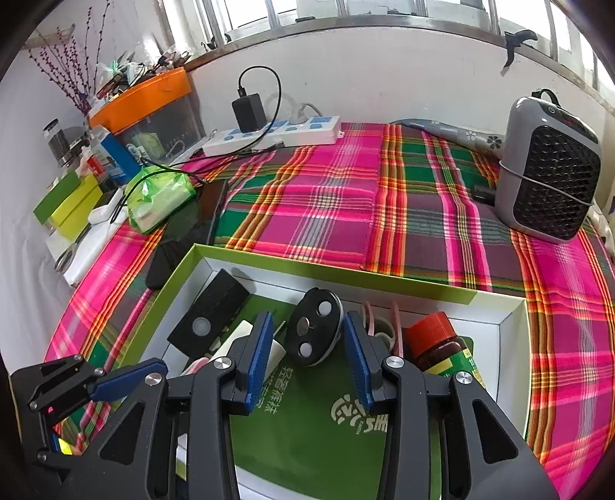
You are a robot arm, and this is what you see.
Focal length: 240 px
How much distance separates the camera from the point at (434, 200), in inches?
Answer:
7.9 inches
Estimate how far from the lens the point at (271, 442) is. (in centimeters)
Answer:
10.3 centimeters
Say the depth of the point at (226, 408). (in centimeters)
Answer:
6.5 centimeters
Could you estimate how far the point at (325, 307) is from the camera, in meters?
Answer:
0.128 meters
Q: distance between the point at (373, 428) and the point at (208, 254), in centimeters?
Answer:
16.6 centimeters
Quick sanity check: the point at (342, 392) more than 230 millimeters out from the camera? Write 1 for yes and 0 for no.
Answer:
0
